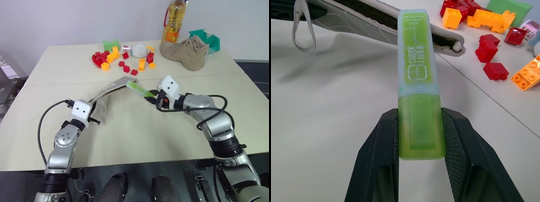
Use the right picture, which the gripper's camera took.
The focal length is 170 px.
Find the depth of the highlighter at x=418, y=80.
About 3.8 inches
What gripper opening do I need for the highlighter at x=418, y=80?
About 0.9 inches
